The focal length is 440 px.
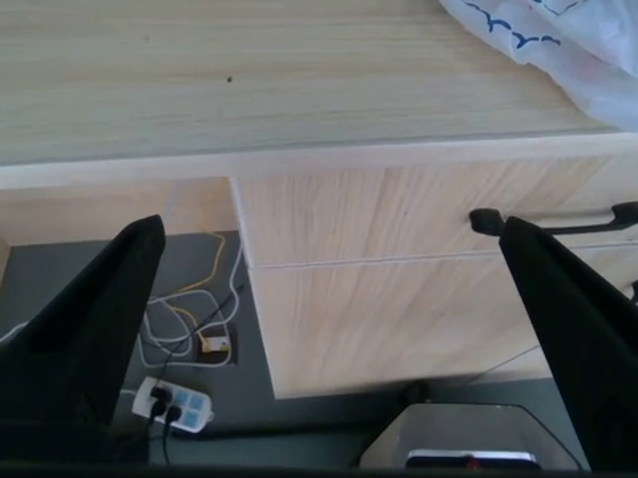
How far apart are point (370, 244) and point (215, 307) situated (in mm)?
791

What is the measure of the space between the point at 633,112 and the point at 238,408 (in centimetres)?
92.8

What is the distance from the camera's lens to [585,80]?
0.234 m

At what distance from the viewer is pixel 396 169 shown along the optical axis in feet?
0.837

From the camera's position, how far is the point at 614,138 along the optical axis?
245 millimetres

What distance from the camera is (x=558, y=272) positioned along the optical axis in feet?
0.354

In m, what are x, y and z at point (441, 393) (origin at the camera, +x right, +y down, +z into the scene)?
(0.287, 0.360, 1.037)

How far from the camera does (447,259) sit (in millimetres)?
372

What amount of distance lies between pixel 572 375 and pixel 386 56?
209 millimetres

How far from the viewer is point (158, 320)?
103.8cm

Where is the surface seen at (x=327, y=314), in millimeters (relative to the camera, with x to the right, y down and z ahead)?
(10, 79, 468)

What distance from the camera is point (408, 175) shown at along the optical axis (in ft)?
0.860

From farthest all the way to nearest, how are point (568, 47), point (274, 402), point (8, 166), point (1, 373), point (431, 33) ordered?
point (274, 402) → point (431, 33) → point (568, 47) → point (8, 166) → point (1, 373)

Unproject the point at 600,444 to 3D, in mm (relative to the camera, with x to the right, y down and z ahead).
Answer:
(56, 41, 90)

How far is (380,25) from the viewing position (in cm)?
27.0

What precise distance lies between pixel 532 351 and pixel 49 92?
0.783 meters

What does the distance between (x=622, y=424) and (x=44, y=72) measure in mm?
278

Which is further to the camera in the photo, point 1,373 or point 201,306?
point 201,306

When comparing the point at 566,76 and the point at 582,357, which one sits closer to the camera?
the point at 582,357

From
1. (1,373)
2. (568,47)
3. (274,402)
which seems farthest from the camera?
(274,402)

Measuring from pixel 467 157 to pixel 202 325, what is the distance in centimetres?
90.4

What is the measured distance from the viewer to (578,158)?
0.875 feet

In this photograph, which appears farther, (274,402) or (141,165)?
(274,402)
